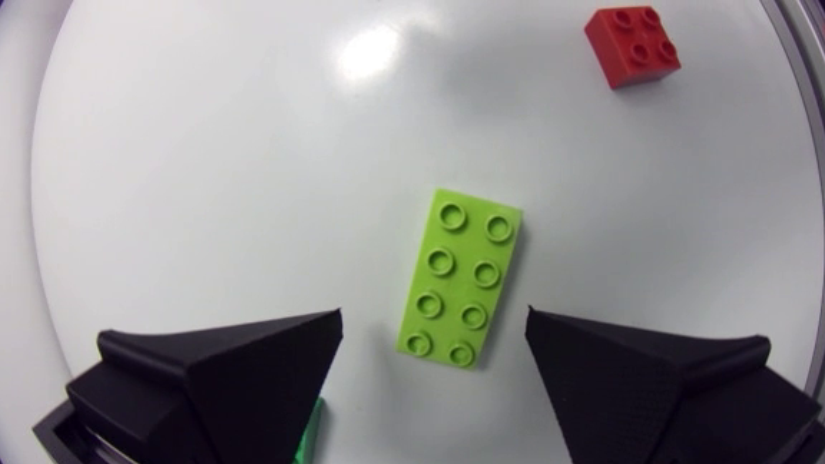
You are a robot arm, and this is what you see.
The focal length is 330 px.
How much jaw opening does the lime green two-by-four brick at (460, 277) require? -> 3.2 cm.
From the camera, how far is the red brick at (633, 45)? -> 9.3 cm.
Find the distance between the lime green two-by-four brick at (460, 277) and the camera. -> 11.8 cm.
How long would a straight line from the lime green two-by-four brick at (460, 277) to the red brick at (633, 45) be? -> 11.5 cm.
